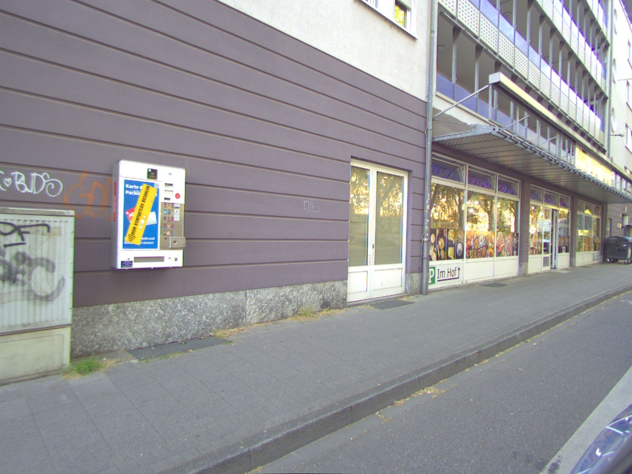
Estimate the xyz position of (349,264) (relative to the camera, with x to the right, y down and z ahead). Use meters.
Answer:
(0.55, 0.45, 6.57)

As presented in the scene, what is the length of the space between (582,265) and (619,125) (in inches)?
457

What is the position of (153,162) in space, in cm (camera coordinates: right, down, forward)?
(-165, -72, 392)

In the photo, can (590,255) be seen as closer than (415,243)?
No

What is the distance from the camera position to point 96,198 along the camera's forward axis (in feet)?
12.5

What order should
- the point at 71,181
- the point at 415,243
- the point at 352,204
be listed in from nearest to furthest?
the point at 71,181
the point at 352,204
the point at 415,243

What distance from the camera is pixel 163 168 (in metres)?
4.01

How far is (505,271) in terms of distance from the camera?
38.7ft

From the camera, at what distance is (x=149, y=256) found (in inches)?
154

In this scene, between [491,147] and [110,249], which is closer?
[110,249]

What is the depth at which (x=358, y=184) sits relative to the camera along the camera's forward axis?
6990 mm

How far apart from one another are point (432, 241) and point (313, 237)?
3.83 m

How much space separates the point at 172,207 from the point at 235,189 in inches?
40.0

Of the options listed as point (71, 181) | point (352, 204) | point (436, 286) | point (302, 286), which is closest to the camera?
point (71, 181)

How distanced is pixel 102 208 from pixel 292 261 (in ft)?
8.66

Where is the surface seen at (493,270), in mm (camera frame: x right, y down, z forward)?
(4976, 905, 11202)

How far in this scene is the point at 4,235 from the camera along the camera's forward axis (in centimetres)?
303

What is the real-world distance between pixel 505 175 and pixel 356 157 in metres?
7.70

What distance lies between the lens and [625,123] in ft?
82.3

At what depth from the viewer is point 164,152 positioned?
4253mm

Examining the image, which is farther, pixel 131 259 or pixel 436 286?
pixel 436 286

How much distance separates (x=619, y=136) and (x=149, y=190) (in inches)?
1117

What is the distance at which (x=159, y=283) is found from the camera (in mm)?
4280
